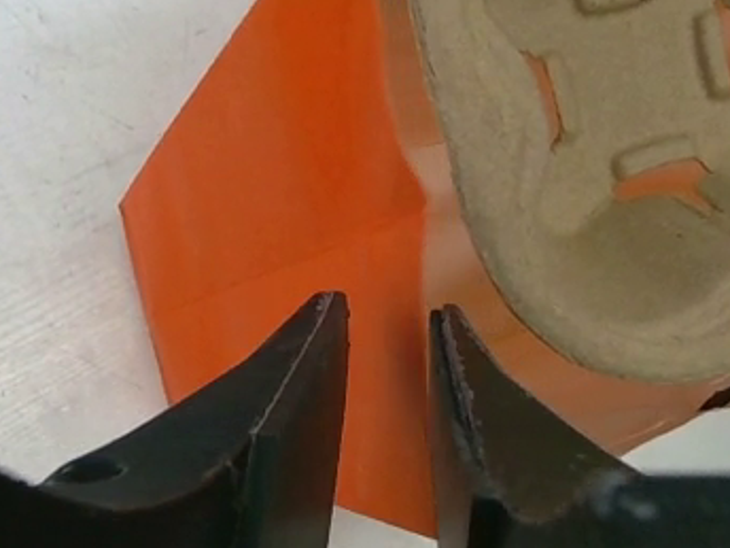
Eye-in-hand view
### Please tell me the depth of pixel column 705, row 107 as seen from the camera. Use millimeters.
172

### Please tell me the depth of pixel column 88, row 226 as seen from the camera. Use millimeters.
381

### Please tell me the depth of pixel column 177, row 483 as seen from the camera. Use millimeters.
72

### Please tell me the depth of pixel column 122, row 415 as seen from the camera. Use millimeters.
371

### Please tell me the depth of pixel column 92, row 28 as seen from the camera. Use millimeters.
399

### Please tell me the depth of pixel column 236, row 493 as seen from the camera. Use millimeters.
74

